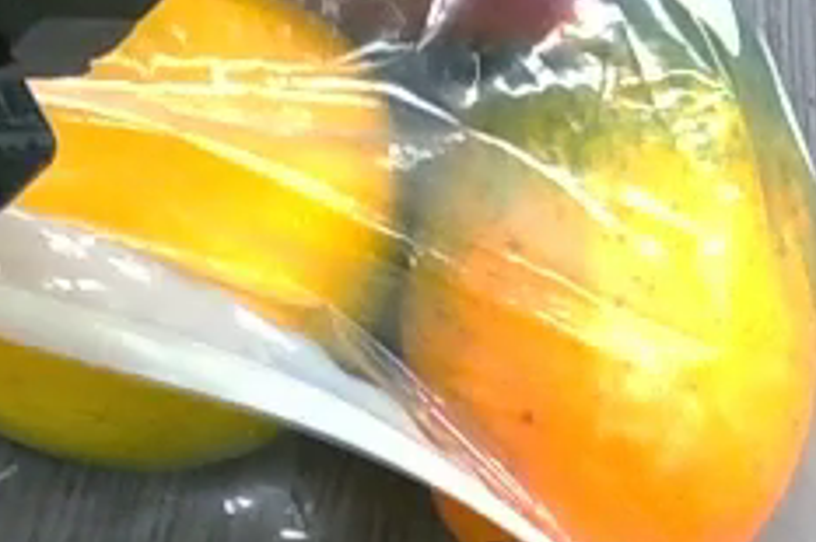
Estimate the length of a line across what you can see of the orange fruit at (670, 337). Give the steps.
Physical span ≈ 5.7 cm
Endpoints: (459, 151), (801, 452)
Apparent span = √((801 − 459)² + (452 − 151)²) = 456 px
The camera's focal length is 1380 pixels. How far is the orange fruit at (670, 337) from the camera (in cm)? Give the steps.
Distance from the camera = focal length × physical span / apparent span = 1380 × 5.7 / 456 = 17.2 cm
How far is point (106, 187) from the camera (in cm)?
15.7
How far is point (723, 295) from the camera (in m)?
0.16
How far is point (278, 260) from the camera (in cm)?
16.0
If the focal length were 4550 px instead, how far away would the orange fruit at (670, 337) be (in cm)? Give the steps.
Distance from the camera = focal length × physical span / apparent span = 4550 × 5.7 / 456 = 56.9 cm
